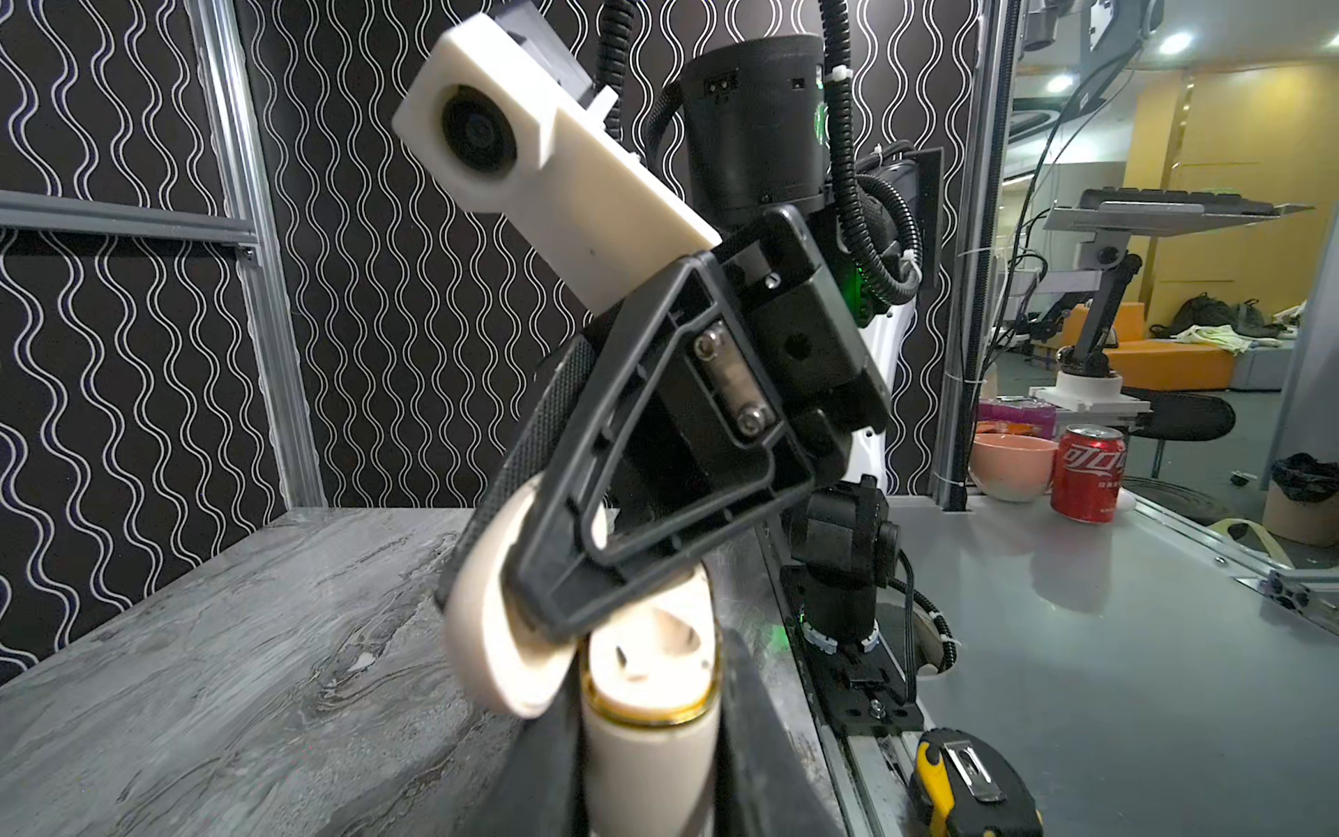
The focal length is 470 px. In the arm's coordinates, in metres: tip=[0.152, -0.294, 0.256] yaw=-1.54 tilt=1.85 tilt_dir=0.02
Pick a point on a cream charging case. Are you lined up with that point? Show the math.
Cream charging case: pixel (653, 653)
Where the gripper would land, going straight down: (654, 662)
Error right in the picture ~ 0.000 m
Error up in the picture ~ -0.019 m
Picture right, in the arm's axes = (cos(yaw), sin(yaw)) = (cos(-1.54), sin(-1.54)) = (0.031, -1.000)
Picture up, in the arm's axes = (-sin(yaw), cos(yaw)) = (1.000, 0.031)
Move = error right * picture right + error up * picture up = 0.000 * (0.031, -1.000) + (-0.019) * (1.000, 0.031) = (-0.019, -0.001) m
Goal = tip + move = (0.152, -0.294) + (-0.019, -0.001) = (0.133, -0.295) m
Distance to move = sqrt((-0.019)**2 + (-0.001)**2) = 0.019 m
Lined up (within 0.02 m)? 0.019 < 0.02, so yes
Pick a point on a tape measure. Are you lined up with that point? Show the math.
Tape measure: pixel (971, 790)
Where the gripper would land, going straight down: (654, 662)
Error right in the picture ~ 0.181 m
Error up in the picture ~ 0.144 m (measured parallel to the ground, though from here the point appears below the landing spot)
Picture right, in the arm's axes = (cos(yaw), sin(yaw)) = (cos(-1.54), sin(-1.54)) = (0.031, -1.000)
Picture up, in the arm's axes = (-sin(yaw), cos(yaw)) = (1.000, 0.031)
Move = error right * picture right + error up * picture up = 0.181 * (0.031, -1.000) + 0.144 * (1.000, 0.031) = (0.150, -0.177) m
Goal = tip + move = (0.152, -0.294) + (0.150, -0.177) = (0.302, -0.471) m
Distance to move = sqrt(0.150**2 + (-0.177)**2) = 0.232 m
Lined up (within 0.02 m)? 0.232 >= 0.02, so no
